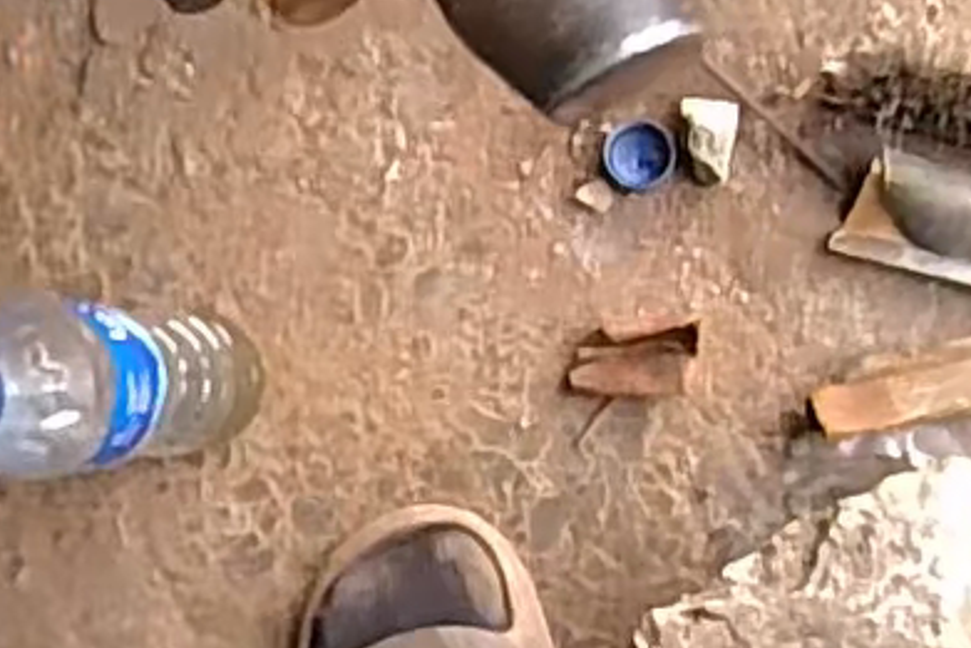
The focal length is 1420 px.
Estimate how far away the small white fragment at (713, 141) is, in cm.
66.2
